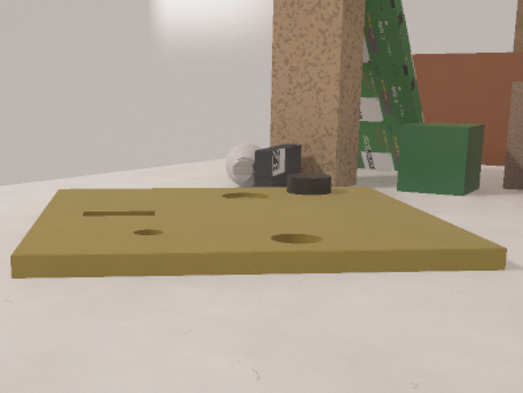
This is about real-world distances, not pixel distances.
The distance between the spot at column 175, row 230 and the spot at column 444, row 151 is 11.2 inches.
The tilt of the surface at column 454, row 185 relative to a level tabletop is 90 degrees.
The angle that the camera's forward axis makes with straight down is 82 degrees.
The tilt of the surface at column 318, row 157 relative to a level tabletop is 90 degrees.
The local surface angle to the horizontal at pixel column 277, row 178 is 90 degrees.
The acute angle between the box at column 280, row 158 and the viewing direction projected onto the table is 20 degrees.
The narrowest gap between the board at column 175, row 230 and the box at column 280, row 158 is 0.4 inches.
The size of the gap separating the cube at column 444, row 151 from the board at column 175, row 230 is 2.4 inches.
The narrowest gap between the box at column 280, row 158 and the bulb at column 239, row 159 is 0.4 inches.
